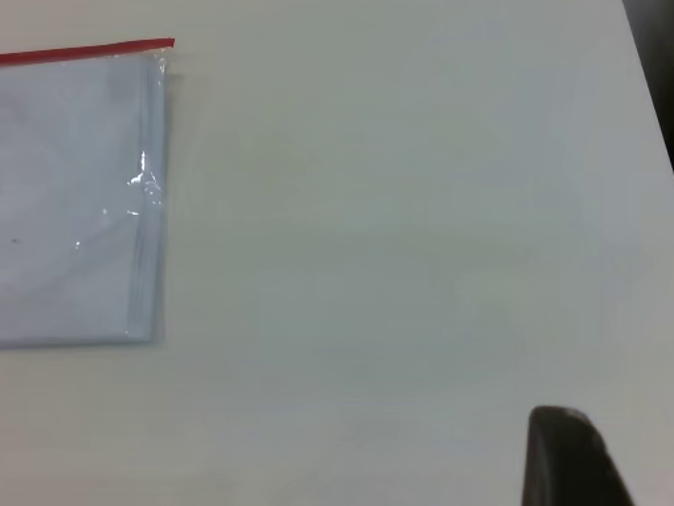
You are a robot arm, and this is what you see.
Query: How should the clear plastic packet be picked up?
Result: Gently pinch it by an edge.
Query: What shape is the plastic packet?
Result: Flat and rectangular, partly out of view.
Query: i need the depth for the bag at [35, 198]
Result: It's roughly 555 mm from the lens.
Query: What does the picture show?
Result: A clear plastic packet with a red strip along its top edge lies on a pale surface, with a dark object at the lower right.
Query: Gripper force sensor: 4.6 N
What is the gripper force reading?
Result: 4.6 N
